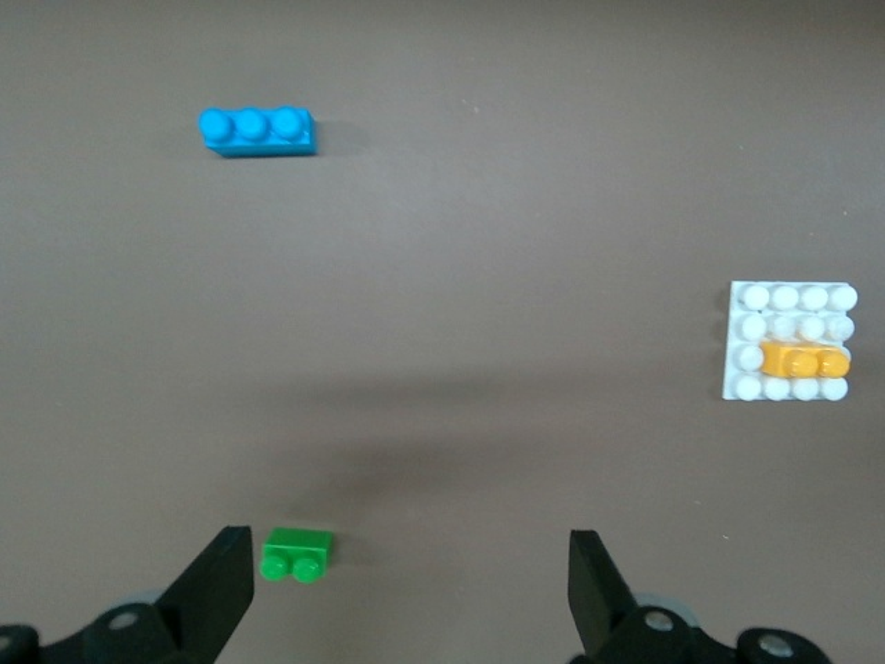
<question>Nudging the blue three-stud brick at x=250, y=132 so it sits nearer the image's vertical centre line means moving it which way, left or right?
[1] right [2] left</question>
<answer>1</answer>
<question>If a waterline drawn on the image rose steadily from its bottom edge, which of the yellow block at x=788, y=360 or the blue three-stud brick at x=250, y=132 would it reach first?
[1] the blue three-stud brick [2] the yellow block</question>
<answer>2</answer>
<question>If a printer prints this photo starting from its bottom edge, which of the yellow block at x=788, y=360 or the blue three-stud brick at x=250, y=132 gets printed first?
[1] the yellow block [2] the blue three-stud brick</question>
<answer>1</answer>
